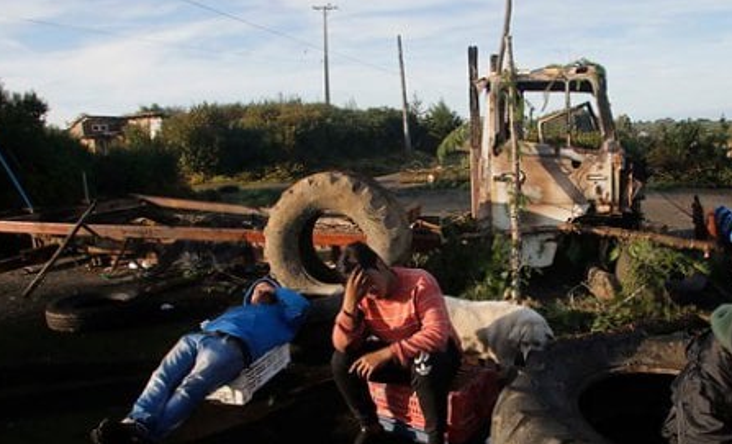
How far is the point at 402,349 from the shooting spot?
10.5 ft

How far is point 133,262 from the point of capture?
8.81 metres

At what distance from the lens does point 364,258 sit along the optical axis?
10.7 ft

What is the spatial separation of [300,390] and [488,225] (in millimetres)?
3266

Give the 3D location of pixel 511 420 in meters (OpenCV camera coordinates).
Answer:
(0.65, 0.88, 2.74)

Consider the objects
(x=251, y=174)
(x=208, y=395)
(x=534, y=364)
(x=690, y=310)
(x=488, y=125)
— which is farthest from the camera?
(x=251, y=174)

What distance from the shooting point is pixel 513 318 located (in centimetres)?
400

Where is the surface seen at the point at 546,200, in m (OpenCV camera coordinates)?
(1.87, -0.22, 6.47)

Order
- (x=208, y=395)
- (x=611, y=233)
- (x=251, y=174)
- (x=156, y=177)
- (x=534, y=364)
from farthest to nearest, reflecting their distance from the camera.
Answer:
(x=251, y=174), (x=156, y=177), (x=611, y=233), (x=208, y=395), (x=534, y=364)

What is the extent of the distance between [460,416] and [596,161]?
386cm

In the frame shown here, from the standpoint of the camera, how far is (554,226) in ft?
21.0

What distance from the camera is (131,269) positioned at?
28.4ft

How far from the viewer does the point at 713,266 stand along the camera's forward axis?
17.9 feet

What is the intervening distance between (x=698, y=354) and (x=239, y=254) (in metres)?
6.58

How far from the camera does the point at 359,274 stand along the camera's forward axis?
325cm

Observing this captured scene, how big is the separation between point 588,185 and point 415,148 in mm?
29711

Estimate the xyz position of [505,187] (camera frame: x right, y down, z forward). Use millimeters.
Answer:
(1469, -362, 6608)

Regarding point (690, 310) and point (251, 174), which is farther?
point (251, 174)

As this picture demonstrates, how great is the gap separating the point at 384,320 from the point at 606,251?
354cm

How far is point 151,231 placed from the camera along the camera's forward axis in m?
7.04

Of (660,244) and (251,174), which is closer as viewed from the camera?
(660,244)

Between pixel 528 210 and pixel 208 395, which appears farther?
pixel 528 210

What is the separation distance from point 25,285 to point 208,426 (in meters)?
5.55
